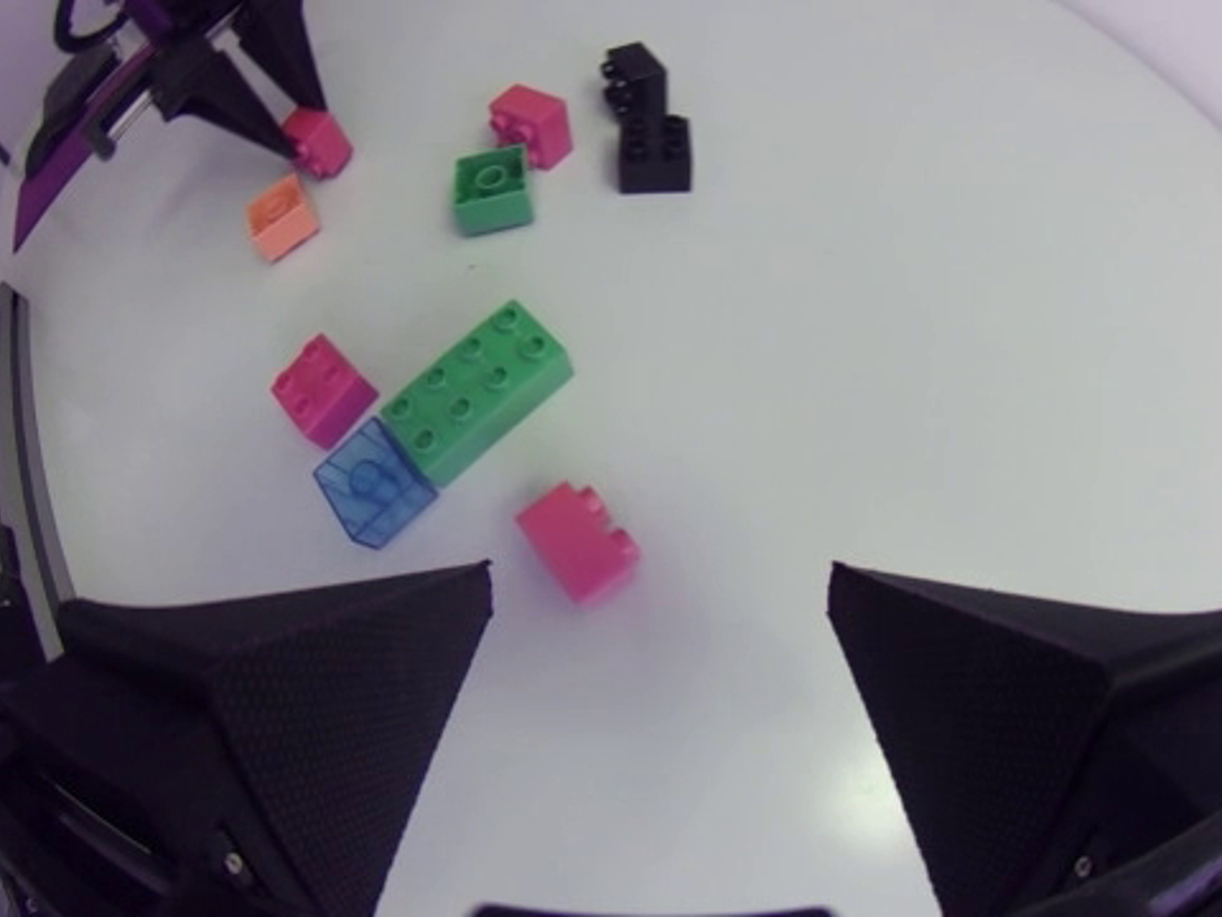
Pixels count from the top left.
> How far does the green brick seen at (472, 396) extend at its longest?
I make the green brick seen at (472, 396) about 6.1 cm.
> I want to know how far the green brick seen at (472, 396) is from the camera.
Approximately 18.5 cm.
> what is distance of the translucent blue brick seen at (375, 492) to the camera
17.3 cm from the camera.
